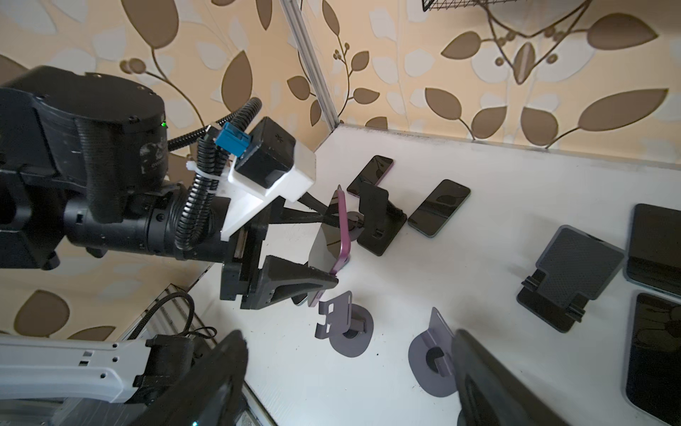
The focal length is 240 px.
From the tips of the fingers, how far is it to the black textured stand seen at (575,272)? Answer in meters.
0.367 meters

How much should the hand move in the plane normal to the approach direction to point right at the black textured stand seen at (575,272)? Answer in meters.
right 0.295 meters and down 0.121 meters

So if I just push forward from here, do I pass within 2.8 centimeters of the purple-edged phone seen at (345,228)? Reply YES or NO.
NO

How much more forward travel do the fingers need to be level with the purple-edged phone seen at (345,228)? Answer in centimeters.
14.7 centimeters

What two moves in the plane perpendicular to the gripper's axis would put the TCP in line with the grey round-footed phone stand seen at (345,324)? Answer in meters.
left 0.003 meters and down 0.220 meters

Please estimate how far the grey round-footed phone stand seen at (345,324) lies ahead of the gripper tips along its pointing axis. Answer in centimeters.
18.7 centimeters

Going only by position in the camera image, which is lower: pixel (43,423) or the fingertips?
pixel (43,423)

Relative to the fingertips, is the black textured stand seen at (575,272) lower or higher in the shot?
higher

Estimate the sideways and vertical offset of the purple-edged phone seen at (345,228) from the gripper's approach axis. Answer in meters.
left 0.002 meters and down 0.039 meters

